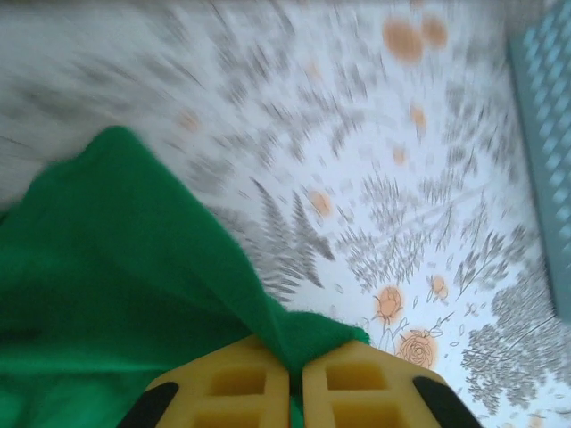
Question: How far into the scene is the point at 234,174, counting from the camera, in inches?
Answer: Roughly 8.2 in.

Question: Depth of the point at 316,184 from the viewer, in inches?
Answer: Maybe 9.0 in.

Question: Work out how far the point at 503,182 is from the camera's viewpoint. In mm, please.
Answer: Close to 296 mm.

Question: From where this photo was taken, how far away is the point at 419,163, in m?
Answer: The camera is 0.265 m from the point at 419,163.

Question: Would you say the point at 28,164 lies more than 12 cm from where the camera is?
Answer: Yes

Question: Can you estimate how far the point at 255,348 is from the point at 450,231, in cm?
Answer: Close to 22.7 cm.

